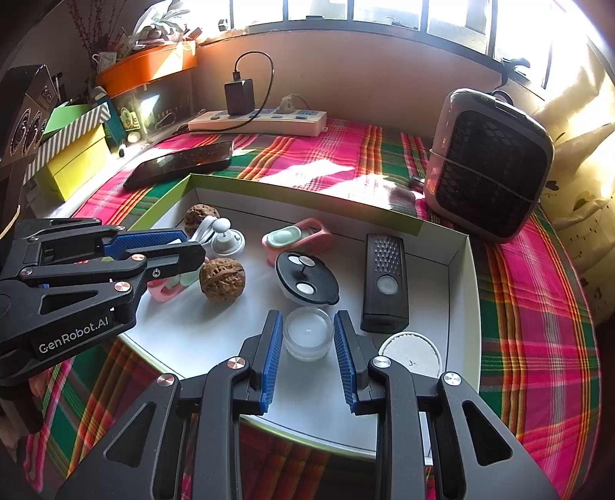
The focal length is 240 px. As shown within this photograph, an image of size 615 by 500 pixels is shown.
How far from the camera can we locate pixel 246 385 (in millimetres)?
71

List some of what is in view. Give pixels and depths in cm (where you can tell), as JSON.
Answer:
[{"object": "grey portable heater", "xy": [488, 165], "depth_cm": 14.2}, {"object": "small clear round plastic jar", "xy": [308, 334]}, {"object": "black smartphone", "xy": [181, 164], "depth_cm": 25.9}]

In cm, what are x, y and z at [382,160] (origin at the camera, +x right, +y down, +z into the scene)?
(10.2, -13.0, 28.5)

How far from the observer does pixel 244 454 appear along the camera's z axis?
88 mm

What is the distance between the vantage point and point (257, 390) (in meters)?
0.07

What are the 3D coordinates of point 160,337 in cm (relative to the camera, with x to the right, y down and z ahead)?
(-9.4, 5.2, 12.7)

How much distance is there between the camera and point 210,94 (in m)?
0.46

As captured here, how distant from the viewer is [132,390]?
0.334 feet

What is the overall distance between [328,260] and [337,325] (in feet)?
0.22

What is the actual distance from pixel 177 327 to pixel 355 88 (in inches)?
18.79

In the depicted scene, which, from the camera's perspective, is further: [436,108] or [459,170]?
[436,108]

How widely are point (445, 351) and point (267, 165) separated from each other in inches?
10.02

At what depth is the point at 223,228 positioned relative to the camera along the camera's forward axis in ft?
0.49

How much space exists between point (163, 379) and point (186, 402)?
1.2cm

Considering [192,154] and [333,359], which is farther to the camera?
[192,154]

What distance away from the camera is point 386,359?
7.8 centimetres

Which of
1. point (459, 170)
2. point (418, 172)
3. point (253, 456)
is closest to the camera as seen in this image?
point (253, 456)

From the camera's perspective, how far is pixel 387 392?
62mm
